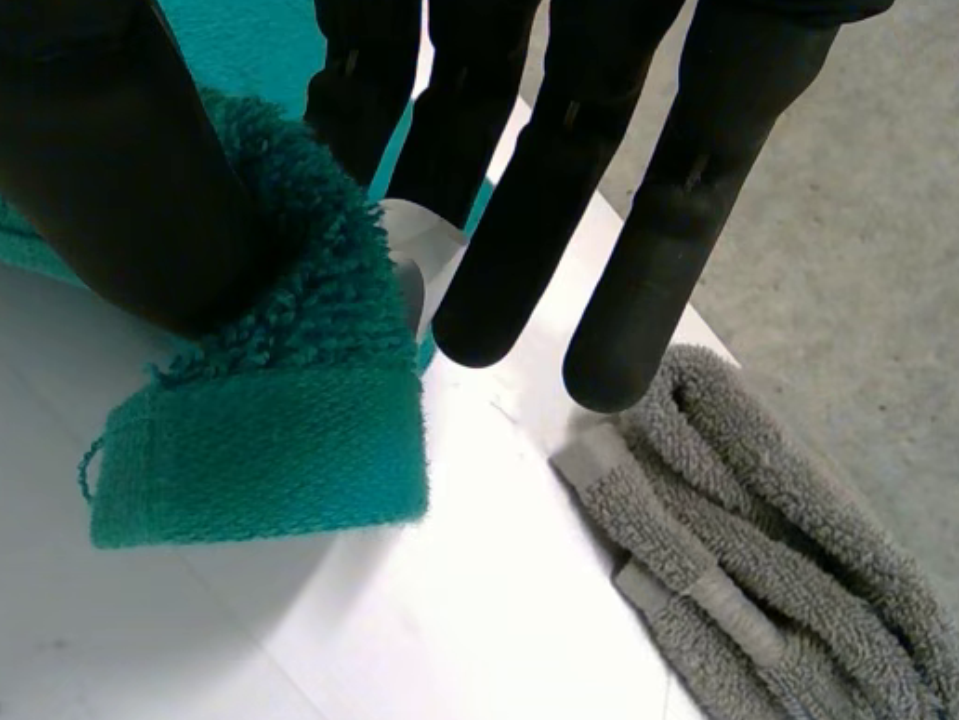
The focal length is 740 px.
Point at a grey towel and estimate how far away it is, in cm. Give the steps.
Location: (807, 633)
Edge pixels: (701, 702), (887, 537)
Size in the image = √((887 - 701)² + (702 - 537)²) = 249 px
Physical size ≈ 8.6 cm
Depth = focal length × physical size / size in the image = 740 × 8.6 / 249 = 25.6 cm
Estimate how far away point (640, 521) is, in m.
0.264
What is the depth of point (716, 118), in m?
0.107
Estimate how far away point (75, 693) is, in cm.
13.2
